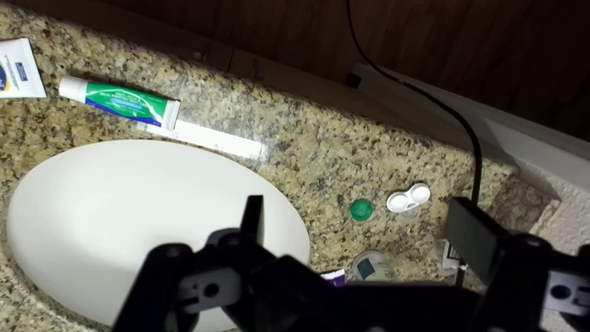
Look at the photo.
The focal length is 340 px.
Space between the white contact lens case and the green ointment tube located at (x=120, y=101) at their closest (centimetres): 29.4
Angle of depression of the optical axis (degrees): 65
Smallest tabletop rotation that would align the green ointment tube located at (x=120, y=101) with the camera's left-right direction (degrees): 20
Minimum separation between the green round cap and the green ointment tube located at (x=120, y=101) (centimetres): 25.3
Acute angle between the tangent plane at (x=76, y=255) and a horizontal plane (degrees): 1
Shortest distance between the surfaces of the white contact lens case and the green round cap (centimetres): 1.9
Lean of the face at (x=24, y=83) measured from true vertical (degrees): 86
